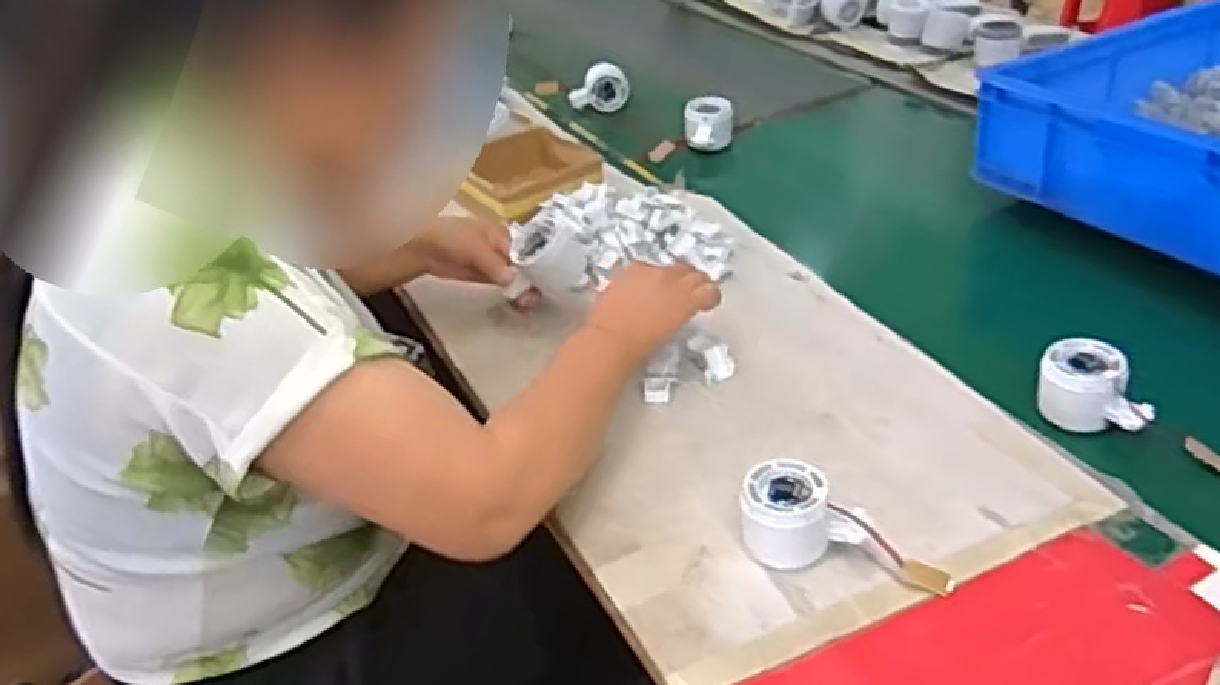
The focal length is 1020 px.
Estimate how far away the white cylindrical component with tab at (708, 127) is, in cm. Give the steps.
Edges: (708, 95), (708, 152)
Physical span ≈ 7.3 cm
Span in the image = 152 − 95 = 57 px
Depth = focal length × physical span ÷ span in the image = 1020 × 7.3 ÷ 57 = 130.6 cm
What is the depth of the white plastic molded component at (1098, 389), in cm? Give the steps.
Edges: (1036, 407), (1155, 408)
Physical span ≈ 9.2 cm
Span in the image = √((1155 − 1036)² + (408 − 407)²) = 119 px
Depth = focal length × physical span ÷ span in the image = 1020 × 9.2 ÷ 119 = 78.9 cm
